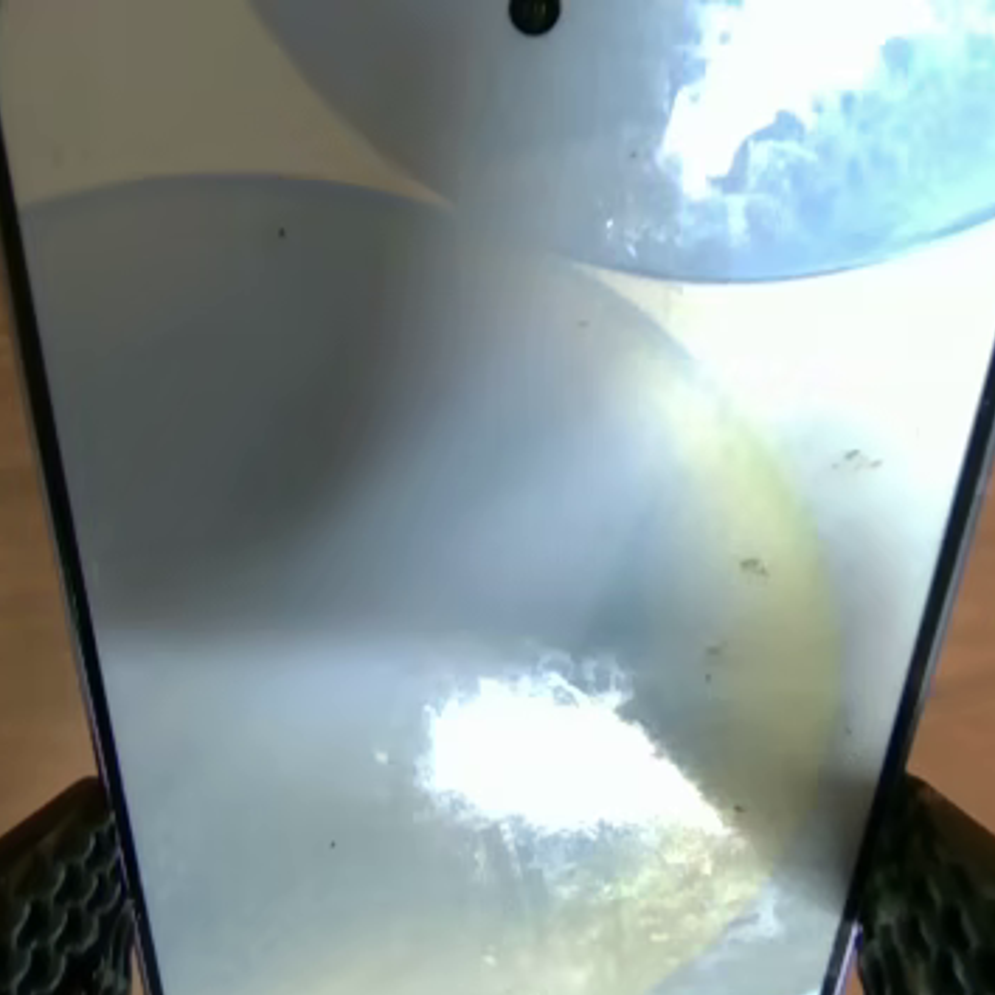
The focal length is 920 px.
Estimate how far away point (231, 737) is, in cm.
8.5
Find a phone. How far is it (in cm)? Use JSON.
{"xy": [524, 290], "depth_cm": 7.1}
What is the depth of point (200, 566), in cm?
7.9
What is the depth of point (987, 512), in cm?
27.8
